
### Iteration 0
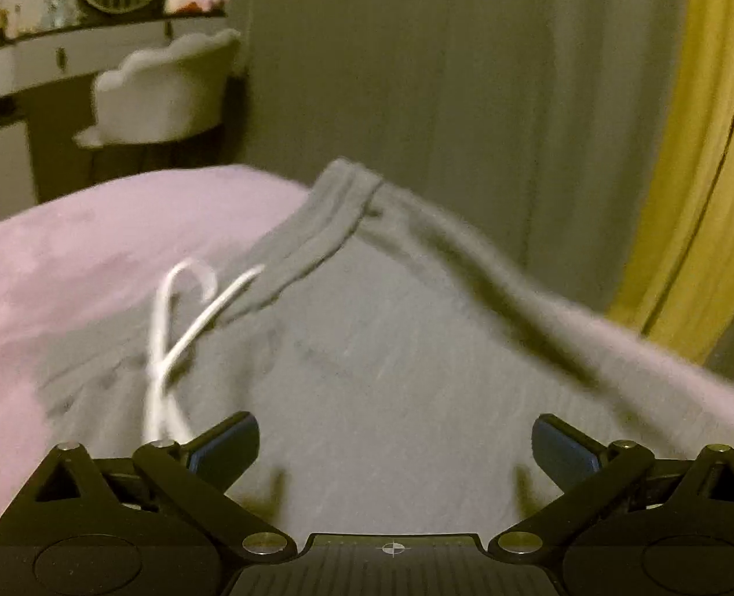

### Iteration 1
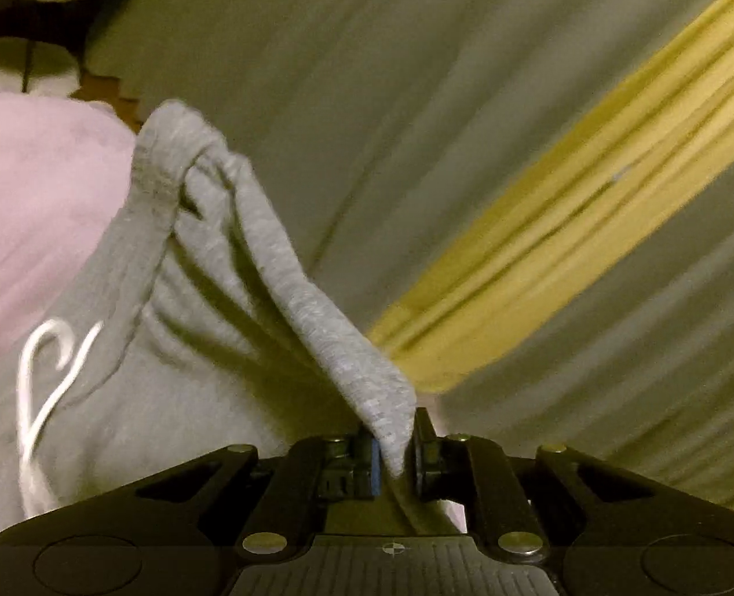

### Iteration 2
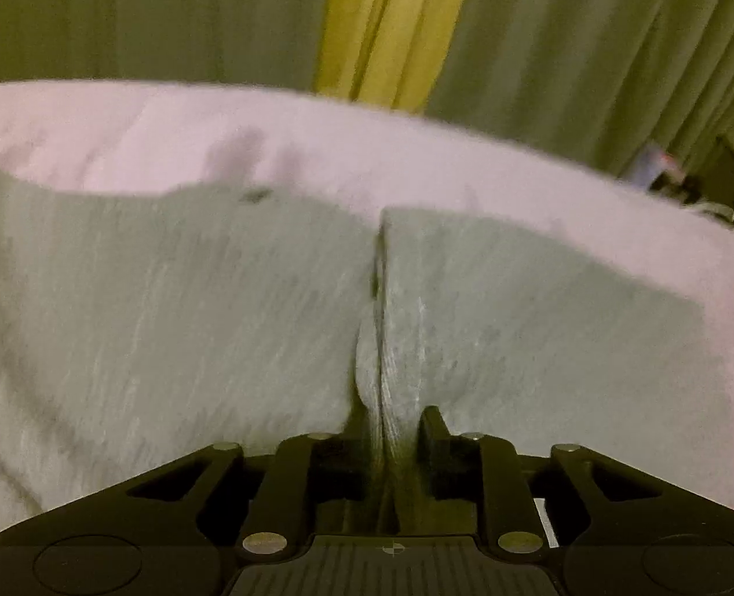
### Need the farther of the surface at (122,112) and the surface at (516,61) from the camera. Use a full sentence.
Of the surface at (122,112) and the surface at (516,61), the one with the larger depth is the surface at (516,61).

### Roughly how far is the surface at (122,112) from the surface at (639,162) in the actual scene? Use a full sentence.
The distance separating the surface at (122,112) and the surface at (639,162) is roughly 133.3 cm.

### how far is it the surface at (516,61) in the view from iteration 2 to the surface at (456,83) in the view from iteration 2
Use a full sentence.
From the surface at (516,61) in the view from iteration 2 to the surface at (456,83) in the view from iteration 2 it is 18.4 cm.

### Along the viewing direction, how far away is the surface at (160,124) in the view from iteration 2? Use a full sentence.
The distance between the lens and the surface at (160,124) in the view from iteration 2 is 36.7 cm.

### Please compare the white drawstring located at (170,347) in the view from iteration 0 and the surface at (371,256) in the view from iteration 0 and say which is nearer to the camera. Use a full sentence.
From the camera's viewpoint, the closer of the white drawstring located at (170,347) in the view from iteration 0 and the surface at (371,256) in the view from iteration 0 is the white drawstring located at (170,347) in the view from iteration 0.

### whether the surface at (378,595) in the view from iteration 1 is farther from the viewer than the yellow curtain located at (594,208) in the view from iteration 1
no

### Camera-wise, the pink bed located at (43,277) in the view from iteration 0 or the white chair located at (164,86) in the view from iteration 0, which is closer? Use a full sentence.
In the depth comparison of the pink bed located at (43,277) in the view from iteration 0 and the white chair located at (164,86) in the view from iteration 0, the closer one is the pink bed.

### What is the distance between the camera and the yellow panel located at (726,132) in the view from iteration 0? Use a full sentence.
The camera sees the yellow panel located at (726,132) in the view from iteration 0 at a depth of 63.5 cm.

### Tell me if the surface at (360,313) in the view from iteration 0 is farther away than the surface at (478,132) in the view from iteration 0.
no

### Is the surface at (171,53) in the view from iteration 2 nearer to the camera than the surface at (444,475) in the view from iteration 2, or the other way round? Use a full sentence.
Between the surface at (444,475) in the view from iteration 2 and the surface at (171,53) in the view from iteration 2, the lens is nearest to the surface at (444,475) in the view from iteration 2.

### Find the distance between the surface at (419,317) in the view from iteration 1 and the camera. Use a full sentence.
Looking through the camera, the surface at (419,317) in the view from iteration 1 is about 125.0 cm away.

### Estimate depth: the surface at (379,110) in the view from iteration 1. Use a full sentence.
From where the picture was taken, the surface at (379,110) in the view from iteration 1 is about 95.7 cm away.

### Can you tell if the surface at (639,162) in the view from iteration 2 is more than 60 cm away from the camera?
yes

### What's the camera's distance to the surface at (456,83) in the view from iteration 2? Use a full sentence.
The photo places the surface at (456,83) in the view from iteration 2 at a depth of 109.0 cm.

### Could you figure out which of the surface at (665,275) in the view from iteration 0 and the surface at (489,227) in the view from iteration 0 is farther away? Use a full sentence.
From the camera's viewpoint, the farther of the surface at (665,275) in the view from iteration 0 and the surface at (489,227) in the view from iteration 0 is the surface at (489,227) in the view from iteration 0.

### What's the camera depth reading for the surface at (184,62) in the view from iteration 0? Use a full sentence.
The depth of the surface at (184,62) in the view from iteration 0 is 97.6 cm.

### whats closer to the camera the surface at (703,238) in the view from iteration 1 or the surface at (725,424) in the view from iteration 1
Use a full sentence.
Of the surface at (703,238) in the view from iteration 1 and the surface at (725,424) in the view from iteration 1, the lower depth value goes to the surface at (703,238) in the view from iteration 1.

